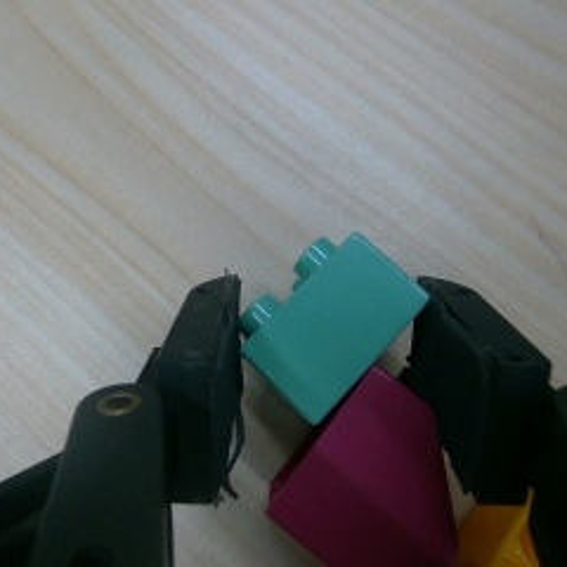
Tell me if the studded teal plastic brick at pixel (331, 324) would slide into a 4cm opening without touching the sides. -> yes
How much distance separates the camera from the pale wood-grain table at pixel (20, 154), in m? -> It's about 0.135m away.
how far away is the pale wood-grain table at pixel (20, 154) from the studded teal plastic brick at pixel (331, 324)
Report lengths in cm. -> Looks like 10.0cm.
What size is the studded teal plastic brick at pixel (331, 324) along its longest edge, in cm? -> That's around 2.9cm.
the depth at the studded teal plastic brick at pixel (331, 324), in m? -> Around 0.088m.
